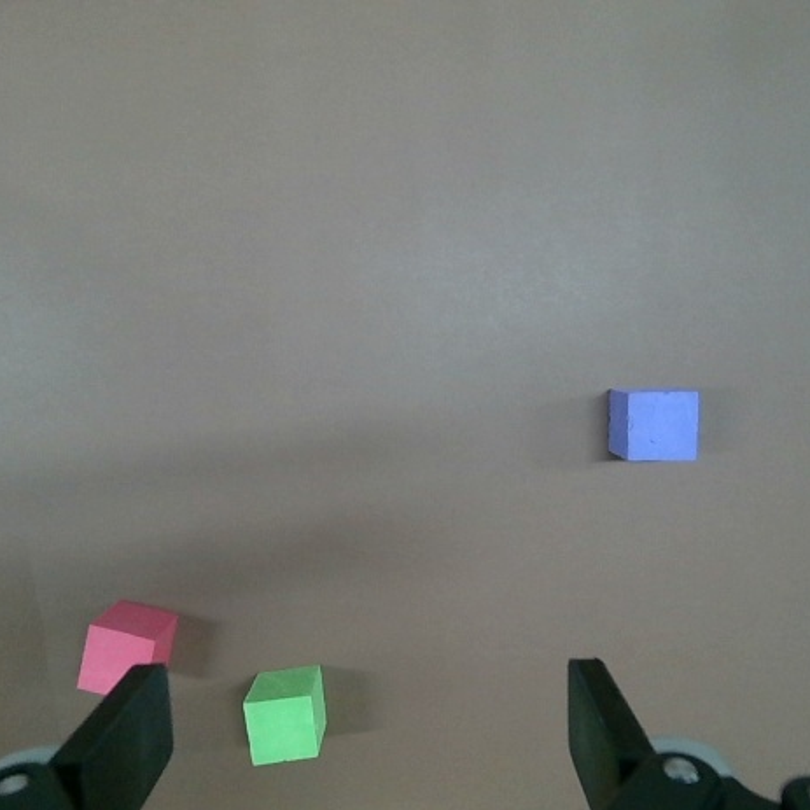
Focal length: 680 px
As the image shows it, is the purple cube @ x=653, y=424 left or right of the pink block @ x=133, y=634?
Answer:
right
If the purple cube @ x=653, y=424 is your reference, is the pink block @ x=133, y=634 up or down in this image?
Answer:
down
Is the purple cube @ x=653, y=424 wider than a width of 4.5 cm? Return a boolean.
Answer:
true
